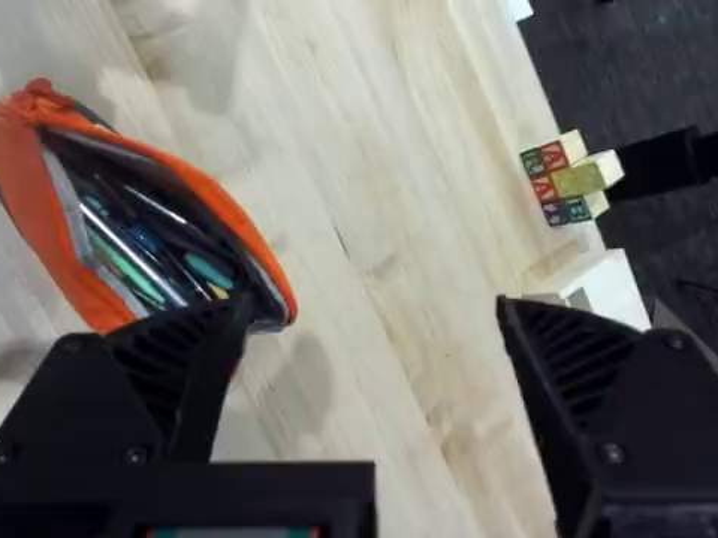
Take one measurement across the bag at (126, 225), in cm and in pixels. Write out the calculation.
Real size: about 11.6 cm
Endpoints: (53, 277), (202, 172)
Size in pixels = sqrt((202 - 53)^2 + (277 - 172)^2) = 182 px
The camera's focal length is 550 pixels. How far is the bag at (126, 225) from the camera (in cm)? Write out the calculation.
Distance = focal length * real size / size in pixels = 550 * 11.6 / 182 = 35.1 cm
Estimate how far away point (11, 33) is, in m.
0.38
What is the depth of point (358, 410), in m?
0.48
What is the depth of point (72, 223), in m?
0.31
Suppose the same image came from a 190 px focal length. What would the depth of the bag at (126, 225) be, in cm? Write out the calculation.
Distance = focal length * real size / size in pixels = 190 * 11.6 / 182 = 12.1 cm
